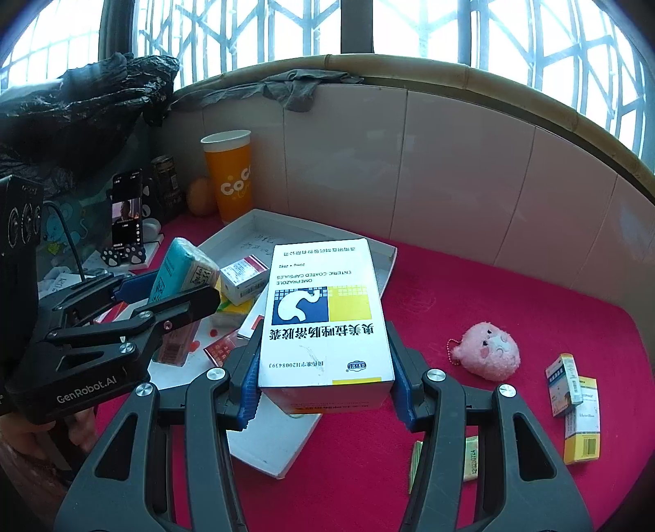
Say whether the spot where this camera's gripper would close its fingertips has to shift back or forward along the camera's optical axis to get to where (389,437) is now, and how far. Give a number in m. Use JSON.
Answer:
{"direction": "forward", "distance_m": 0.054}

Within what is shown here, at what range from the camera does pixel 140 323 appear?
9.3cm

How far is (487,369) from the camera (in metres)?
0.199

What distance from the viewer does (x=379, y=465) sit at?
0.533ft

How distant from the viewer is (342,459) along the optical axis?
0.555ft

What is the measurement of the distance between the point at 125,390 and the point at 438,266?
0.398 meters

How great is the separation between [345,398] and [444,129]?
0.351 metres

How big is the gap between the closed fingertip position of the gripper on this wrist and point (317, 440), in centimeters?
12.7

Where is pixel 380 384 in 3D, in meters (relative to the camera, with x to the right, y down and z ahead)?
(0.020, 0.041, 0.081)

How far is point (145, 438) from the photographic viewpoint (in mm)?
43

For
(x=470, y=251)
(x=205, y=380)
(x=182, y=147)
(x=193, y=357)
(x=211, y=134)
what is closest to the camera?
(x=205, y=380)

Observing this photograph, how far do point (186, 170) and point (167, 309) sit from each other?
0.527 meters

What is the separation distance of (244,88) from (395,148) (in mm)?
281

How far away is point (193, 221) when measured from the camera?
45.8 centimetres

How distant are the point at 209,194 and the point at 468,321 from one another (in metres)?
0.484

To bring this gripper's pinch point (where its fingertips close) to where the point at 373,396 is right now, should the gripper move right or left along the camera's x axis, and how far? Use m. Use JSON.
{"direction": "right", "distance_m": 0.018}

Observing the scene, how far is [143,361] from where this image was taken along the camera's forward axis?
0.080 metres

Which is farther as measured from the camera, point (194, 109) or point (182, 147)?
point (182, 147)

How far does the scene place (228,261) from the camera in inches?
14.45

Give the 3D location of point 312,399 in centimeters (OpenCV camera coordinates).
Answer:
(-0.5, 5.3, 9.2)

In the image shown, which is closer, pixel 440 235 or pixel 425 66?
pixel 425 66

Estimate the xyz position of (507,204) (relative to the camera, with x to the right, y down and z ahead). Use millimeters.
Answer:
(280, -98, 303)

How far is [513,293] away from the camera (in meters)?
0.314

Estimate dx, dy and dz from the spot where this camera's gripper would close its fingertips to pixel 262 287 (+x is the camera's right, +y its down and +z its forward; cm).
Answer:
(-7.1, -1.5, 15.3)

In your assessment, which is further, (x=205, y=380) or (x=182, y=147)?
(x=182, y=147)

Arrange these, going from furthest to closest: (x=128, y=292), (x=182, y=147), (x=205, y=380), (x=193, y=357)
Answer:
1. (x=182, y=147)
2. (x=193, y=357)
3. (x=128, y=292)
4. (x=205, y=380)

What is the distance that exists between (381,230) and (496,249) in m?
0.205
